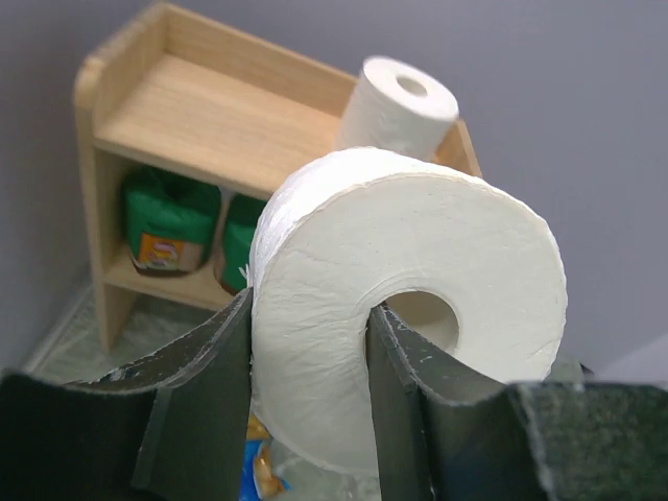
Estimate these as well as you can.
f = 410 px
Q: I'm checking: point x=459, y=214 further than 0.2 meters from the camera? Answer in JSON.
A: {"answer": false}
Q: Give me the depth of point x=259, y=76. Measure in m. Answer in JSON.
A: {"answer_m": 0.503}
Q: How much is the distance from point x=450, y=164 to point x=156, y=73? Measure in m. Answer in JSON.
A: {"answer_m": 0.359}
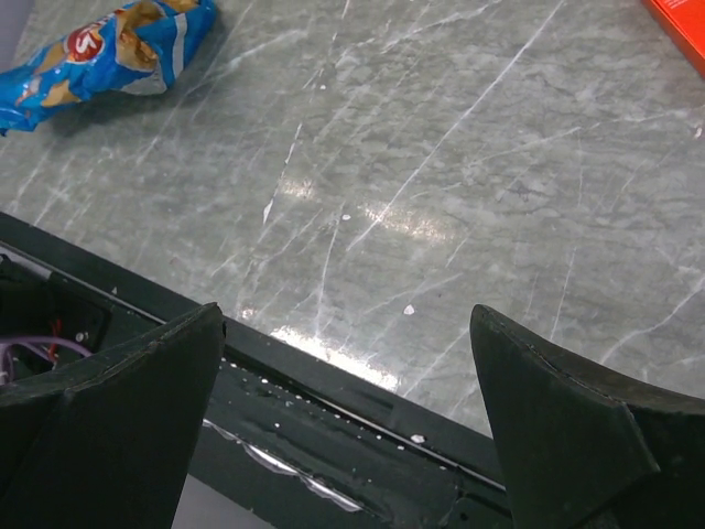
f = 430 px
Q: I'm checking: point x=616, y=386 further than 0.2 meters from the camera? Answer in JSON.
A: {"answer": false}
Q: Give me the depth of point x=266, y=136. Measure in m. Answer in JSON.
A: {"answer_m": 0.458}
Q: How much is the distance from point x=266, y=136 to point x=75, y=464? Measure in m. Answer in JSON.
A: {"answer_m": 0.423}
